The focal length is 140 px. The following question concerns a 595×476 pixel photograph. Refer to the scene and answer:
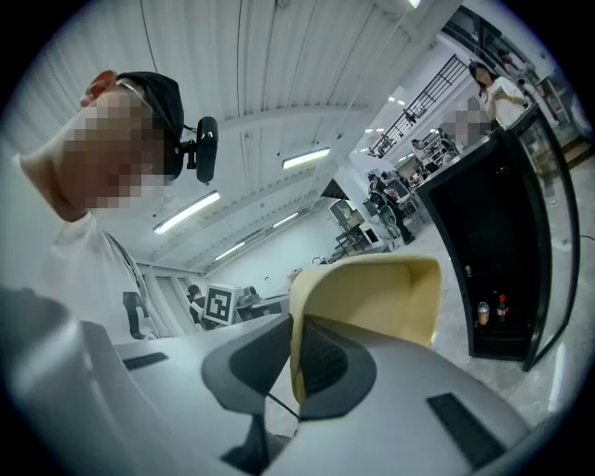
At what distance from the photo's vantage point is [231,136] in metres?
1.555

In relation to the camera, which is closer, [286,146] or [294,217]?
[286,146]

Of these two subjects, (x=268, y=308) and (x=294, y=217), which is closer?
(x=268, y=308)

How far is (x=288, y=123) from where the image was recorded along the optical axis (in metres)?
1.875

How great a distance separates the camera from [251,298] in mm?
264

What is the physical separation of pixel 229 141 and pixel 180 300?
3547 mm

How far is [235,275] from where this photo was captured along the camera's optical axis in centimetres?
419.4

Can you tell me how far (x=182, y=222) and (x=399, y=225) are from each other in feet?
14.878

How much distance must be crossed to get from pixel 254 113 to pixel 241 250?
3717 mm

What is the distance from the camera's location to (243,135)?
5.412ft

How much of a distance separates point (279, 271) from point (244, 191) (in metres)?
2.655

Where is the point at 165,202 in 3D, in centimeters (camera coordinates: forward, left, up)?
(167.0, 198.4, 62.2)

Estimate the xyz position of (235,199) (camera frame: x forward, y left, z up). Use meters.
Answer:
(2.885, 1.301, 0.948)

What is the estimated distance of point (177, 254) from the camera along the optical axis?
292.3 cm

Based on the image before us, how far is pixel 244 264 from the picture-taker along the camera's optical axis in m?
4.304

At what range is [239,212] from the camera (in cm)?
336.3

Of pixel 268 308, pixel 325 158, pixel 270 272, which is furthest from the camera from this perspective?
pixel 270 272

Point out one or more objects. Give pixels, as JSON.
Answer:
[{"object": "container", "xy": [373, 298]}, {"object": "fridge", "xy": [497, 242]}]
